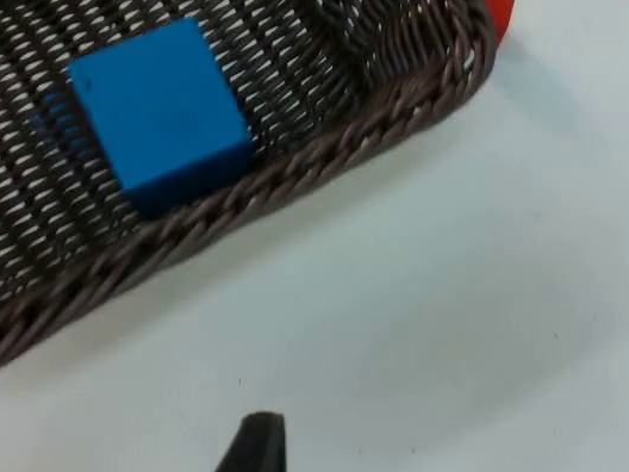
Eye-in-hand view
Query: I'd like to know the distance between the point at (331, 458) and the point at (276, 316). Use cm.
Result: They're about 8.2 centimetres apart.
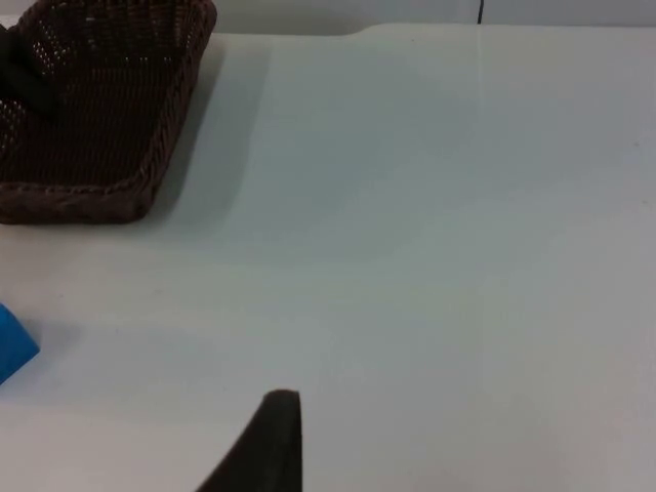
Query: I'd like to know the distance between the point at (382, 44) and the point at (311, 222). Use cm.
Result: They're about 27.8 centimetres apart.
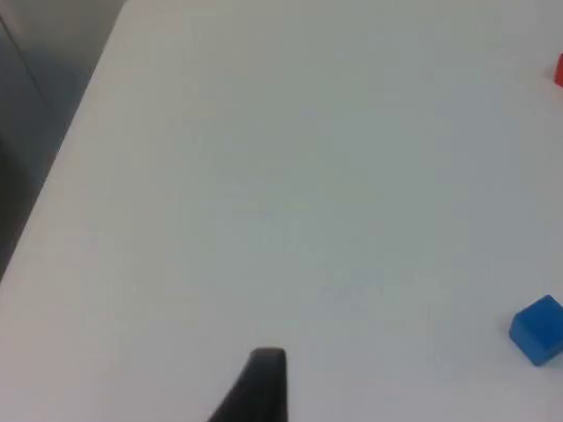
Query: I'd like to know the distance between the point at (411, 293) and the point at (499, 389). Use cm.
Result: They're about 8.8 centimetres apart.
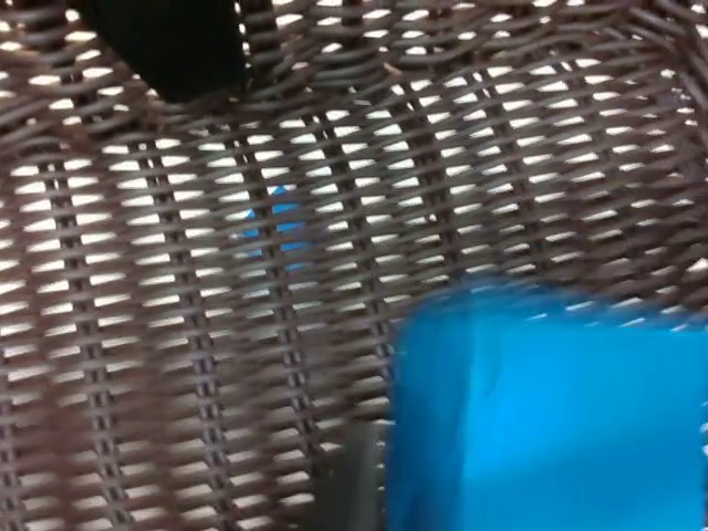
Query: I'd like to know the distance between the point at (115, 17) and the point at (172, 32). Use cm.
Result: They're about 1.3 centimetres apart.
